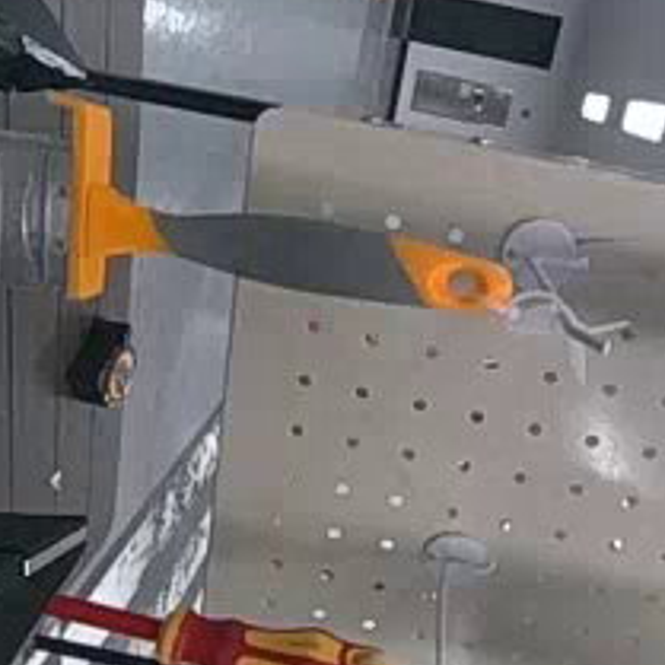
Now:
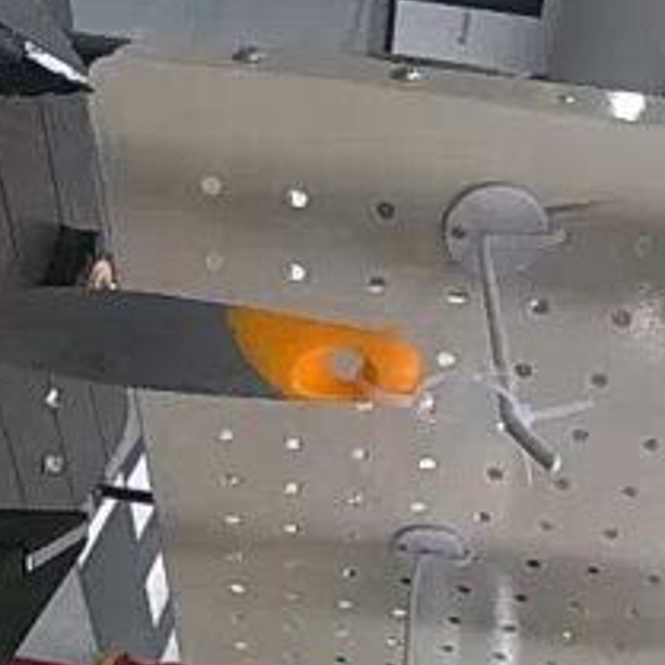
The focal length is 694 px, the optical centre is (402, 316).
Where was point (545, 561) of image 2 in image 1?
[555, 578]
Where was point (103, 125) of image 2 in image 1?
[260, 152]
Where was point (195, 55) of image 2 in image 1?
[335, 114]
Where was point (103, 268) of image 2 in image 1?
[126, 360]
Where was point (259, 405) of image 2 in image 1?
[329, 403]
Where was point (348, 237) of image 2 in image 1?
hidden
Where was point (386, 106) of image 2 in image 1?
[464, 157]
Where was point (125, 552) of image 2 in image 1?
out of view
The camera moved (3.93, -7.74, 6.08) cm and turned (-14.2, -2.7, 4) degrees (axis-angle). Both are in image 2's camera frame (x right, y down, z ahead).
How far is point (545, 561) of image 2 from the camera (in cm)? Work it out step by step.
Match in image 1: (555, 578)
Lens distortion: small
Without the rotation = (555, 578) rotated by (14.2, 2.7, -4) degrees = (591, 385)
Disparity in y = 385 - 561 = -176 px
Pixels from centre = 385 - 316 = 69 px
Depth = (focal length * move down - pixels from centre * move ahead) / disparity = (694 * (-7.74) - 69 * 6.08) / (-176) = (-5371.56 - 419.52) / (-176) = -5791.08 / (-176) = 32.9 cm
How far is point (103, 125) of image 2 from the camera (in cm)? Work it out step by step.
Match in image 1: (260, 152)
Lens distortion: small
Without the rotation = (260, 152) rotated by (14.2, 2.7, -4) degrees = (264, -32)
Disparity in x = 264 - 103 = 161 px
Pixels from centre = 264 - 402 = -138 px
Depth = (focal length * move right - pixels from centre * move ahead) / disparity = (694 * 3.93 - (-138) * 6.08) / 161 = (2727.42 - (-839.04)) / 161 = 3566.46 / 161 = 22.2 cm
